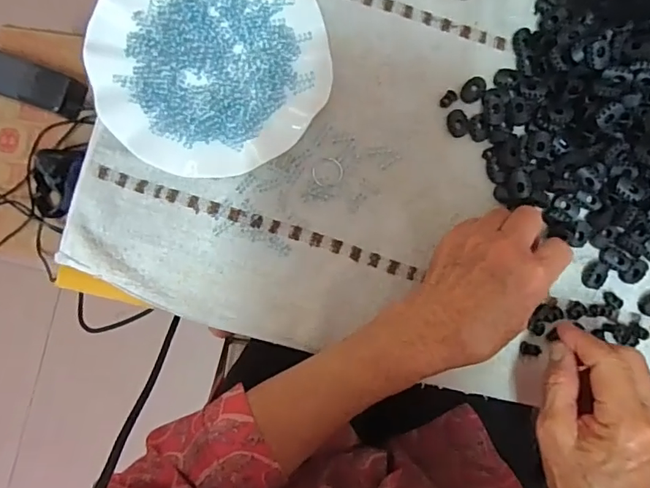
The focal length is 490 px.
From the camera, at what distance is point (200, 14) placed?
15.20 inches

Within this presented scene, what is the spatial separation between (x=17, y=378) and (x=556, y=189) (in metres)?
1.600

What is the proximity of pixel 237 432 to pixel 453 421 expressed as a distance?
208mm

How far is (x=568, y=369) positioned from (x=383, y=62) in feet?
0.887

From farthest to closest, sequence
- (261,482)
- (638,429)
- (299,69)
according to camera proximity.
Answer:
(299,69)
(261,482)
(638,429)

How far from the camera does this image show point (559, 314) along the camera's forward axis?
391 mm

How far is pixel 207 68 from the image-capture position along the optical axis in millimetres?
391

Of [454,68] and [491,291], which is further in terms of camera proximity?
[454,68]

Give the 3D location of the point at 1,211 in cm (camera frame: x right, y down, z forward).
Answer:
(-45.1, -4.8, 69.1)

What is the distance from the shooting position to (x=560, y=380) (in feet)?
1.087

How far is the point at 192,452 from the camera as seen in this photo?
1.091 feet

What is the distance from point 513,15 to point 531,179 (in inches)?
5.53

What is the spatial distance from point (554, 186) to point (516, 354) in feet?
0.451

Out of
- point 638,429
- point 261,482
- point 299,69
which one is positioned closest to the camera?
point 638,429

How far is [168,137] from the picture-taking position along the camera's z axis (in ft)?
1.256

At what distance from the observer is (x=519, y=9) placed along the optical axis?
1.277 ft

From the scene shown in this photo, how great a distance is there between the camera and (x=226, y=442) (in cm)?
33.0

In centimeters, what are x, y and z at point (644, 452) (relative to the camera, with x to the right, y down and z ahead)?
(18.6, 12.0, 28.5)

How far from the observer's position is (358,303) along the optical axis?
15.52 inches

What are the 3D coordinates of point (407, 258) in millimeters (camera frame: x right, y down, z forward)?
(68, 11, 397)

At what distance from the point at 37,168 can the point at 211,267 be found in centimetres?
37.9

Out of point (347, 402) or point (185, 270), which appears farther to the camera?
point (185, 270)

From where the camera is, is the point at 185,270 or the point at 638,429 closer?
the point at 638,429
